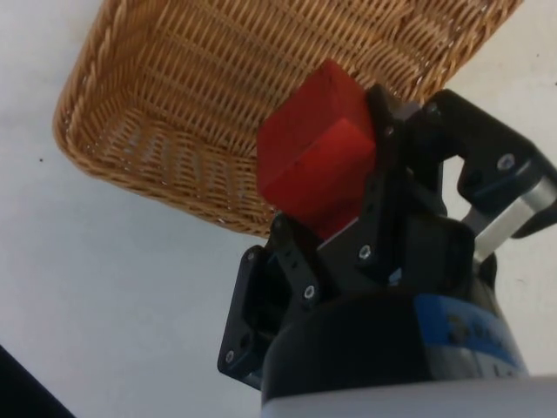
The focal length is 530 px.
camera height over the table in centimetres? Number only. 35.0
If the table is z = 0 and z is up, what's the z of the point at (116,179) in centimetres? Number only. 6.6
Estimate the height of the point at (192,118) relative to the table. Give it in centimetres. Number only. 1.7
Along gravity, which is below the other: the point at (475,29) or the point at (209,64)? point at (209,64)
